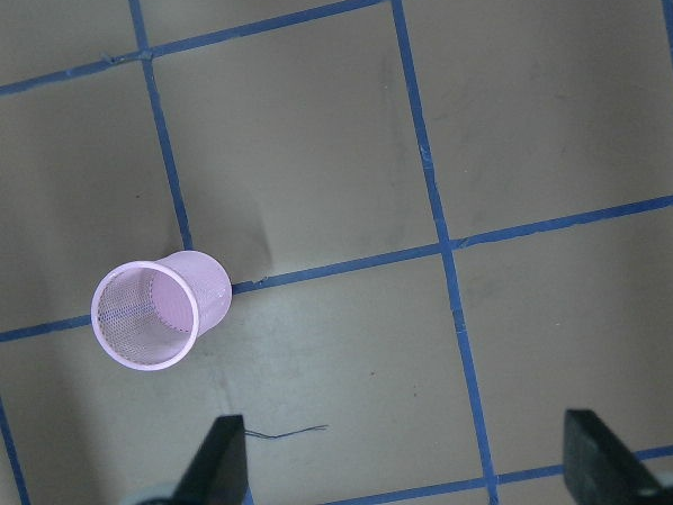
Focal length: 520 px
How far forward, along the gripper's axis, is the pink cup from the tips of the jaws (centimetres)? Leave out the unit.
Answer: 34.9
In this picture, the pink cup is left of the gripper or right?
Answer: left
